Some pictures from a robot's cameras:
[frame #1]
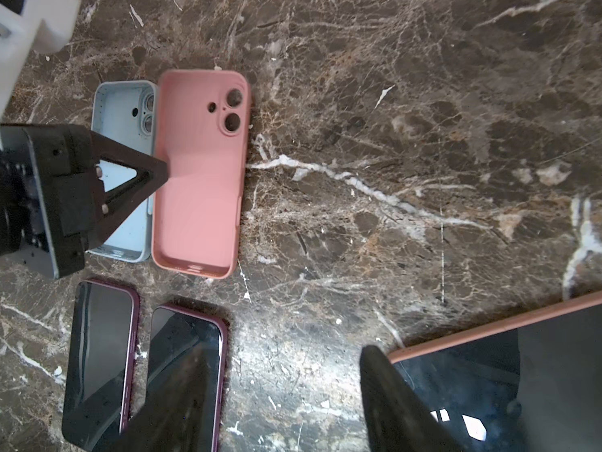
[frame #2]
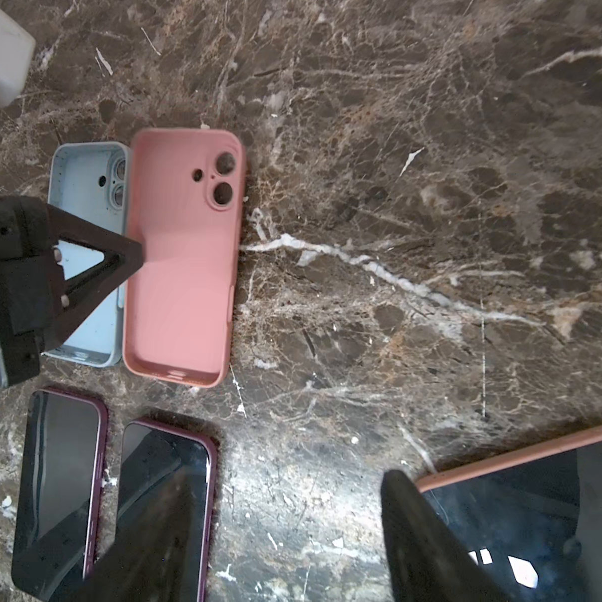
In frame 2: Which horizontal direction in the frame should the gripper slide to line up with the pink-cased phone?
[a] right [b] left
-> b
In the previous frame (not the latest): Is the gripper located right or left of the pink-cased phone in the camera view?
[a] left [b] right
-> b
